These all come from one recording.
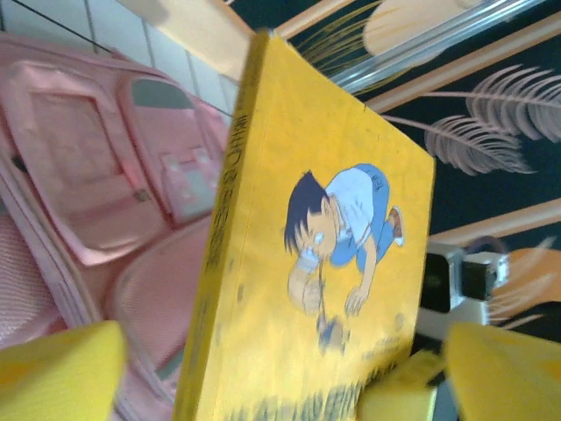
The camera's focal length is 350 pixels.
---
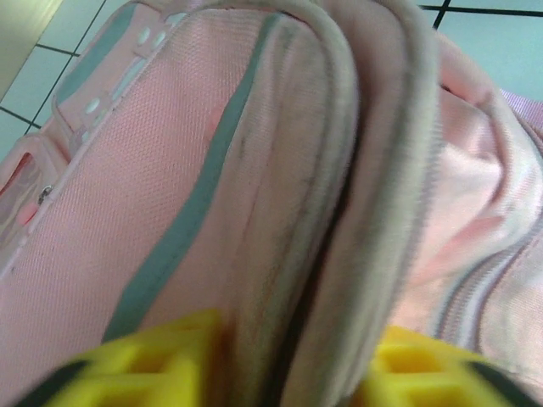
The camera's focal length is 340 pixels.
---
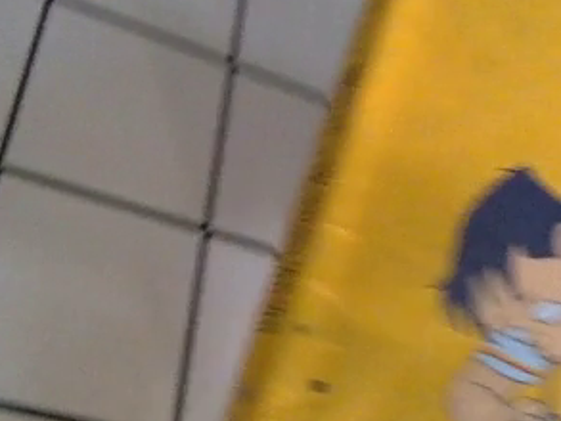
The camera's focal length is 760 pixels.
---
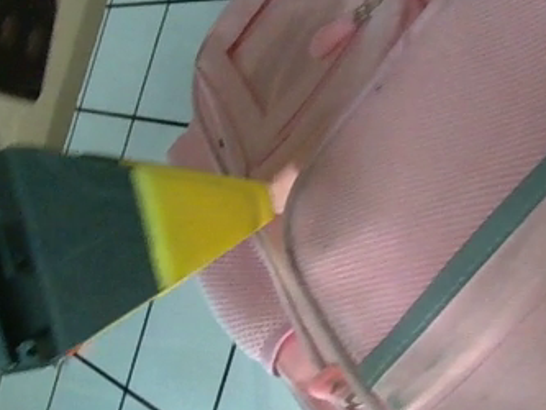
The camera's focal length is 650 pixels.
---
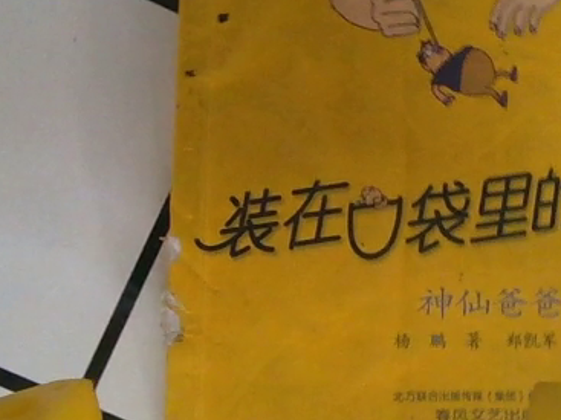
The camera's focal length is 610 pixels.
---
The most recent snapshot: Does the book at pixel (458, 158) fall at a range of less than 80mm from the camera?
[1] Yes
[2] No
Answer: 2
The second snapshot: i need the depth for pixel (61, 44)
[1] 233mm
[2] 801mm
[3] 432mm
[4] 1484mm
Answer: 3
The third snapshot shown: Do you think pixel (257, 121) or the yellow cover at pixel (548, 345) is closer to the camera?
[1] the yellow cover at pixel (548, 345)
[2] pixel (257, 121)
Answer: 1
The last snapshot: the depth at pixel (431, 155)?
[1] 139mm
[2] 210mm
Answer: 1
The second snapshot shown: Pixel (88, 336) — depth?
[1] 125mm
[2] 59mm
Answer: 1
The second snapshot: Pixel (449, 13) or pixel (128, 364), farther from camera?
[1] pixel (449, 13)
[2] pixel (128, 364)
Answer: 1
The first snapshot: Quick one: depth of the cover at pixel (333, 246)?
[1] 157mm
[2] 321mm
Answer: 1
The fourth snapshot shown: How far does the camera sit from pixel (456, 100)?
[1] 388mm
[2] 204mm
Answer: 2
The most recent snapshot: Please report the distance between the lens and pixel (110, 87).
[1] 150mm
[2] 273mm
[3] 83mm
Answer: 1
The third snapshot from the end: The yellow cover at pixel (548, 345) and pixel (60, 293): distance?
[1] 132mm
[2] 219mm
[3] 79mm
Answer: 2
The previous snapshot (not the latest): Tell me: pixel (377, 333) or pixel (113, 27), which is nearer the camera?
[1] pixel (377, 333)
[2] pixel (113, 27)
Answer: 1
